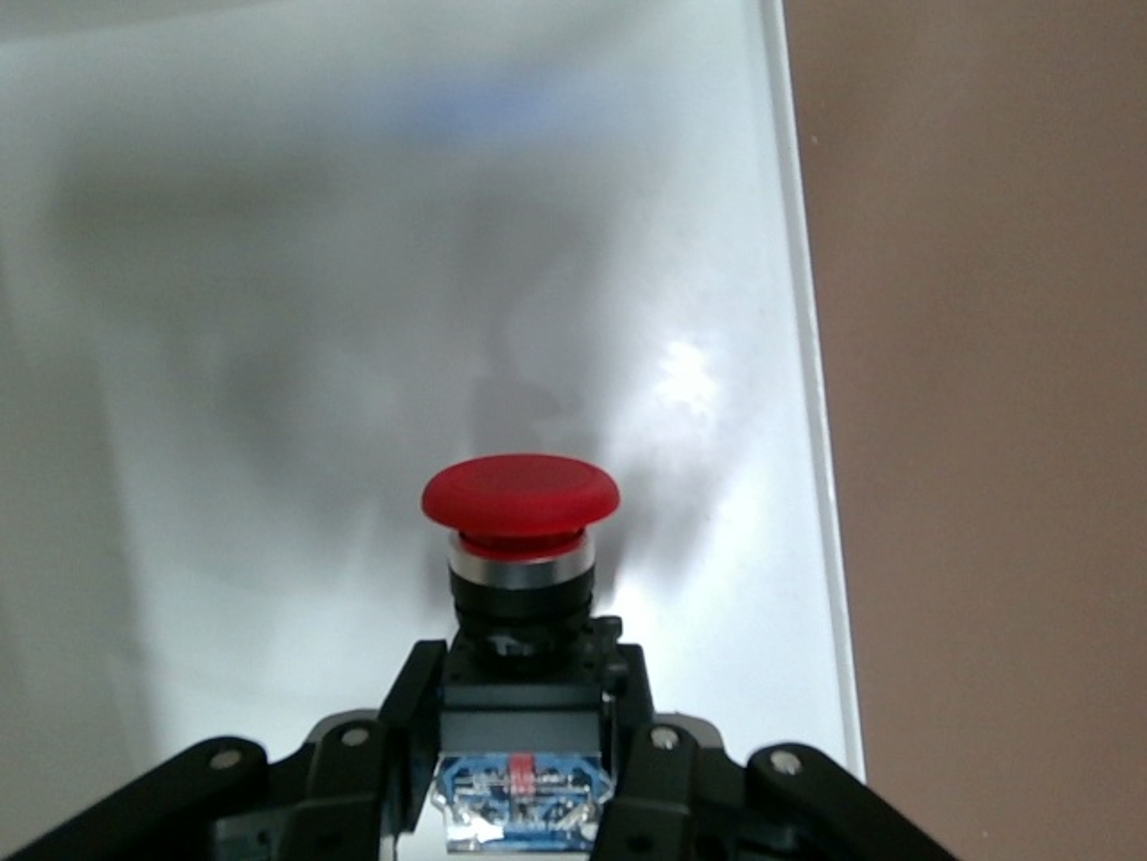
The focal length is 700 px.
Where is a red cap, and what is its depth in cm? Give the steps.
Location: (515, 506)
Endpoints: (423, 506), (617, 506)
Span in pixels = 617 − 423 = 194 px
True span ≈ 4.4 cm
Depth = focal length × true span / span in pixels = 700 × 4.4 / 194 = 15.9 cm
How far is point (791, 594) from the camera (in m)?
0.255
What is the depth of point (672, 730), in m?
0.118
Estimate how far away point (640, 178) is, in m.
0.236
